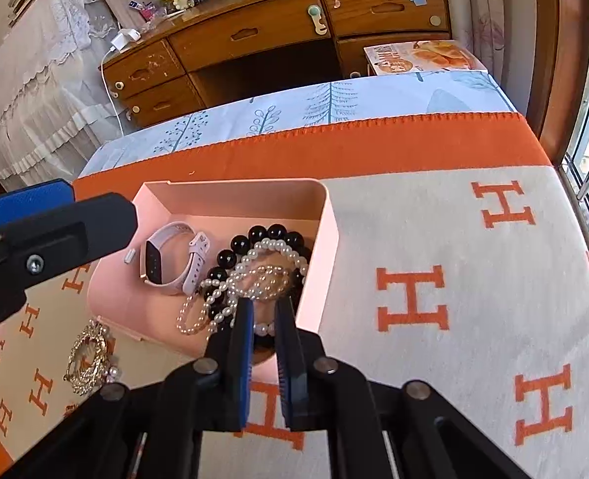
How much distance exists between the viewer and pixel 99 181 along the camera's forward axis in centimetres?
38.9

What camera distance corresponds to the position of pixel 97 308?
19.6 centimetres

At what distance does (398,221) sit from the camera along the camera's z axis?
21.4 cm

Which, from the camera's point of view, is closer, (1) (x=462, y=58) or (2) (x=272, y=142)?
(2) (x=272, y=142)

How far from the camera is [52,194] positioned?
109 millimetres

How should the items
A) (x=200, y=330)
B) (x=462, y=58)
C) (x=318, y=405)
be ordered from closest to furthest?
(x=318, y=405) < (x=200, y=330) < (x=462, y=58)

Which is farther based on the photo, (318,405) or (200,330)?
(200,330)

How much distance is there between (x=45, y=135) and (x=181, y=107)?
75.2cm

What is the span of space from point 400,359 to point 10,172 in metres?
2.23

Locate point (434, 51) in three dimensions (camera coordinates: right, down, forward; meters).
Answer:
(0.320, -0.401, 0.517)

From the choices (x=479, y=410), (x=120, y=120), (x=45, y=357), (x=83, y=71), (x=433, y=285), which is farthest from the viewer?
(x=120, y=120)

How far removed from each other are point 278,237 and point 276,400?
0.369ft

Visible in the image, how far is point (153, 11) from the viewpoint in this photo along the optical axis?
36.91 inches

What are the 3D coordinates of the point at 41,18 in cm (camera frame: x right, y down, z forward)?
(-103.8, -94.0, 66.2)

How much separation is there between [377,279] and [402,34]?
0.77 metres

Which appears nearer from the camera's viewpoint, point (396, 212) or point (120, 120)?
point (396, 212)

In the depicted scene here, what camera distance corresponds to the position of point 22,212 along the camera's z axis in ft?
0.32

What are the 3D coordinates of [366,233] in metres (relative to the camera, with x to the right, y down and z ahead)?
(0.053, -0.004, 0.217)

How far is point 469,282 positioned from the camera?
0.568 feet

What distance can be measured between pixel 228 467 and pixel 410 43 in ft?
2.59

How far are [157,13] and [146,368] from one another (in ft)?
4.53

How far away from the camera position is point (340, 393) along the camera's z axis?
6.9cm

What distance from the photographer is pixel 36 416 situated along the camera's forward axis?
190mm
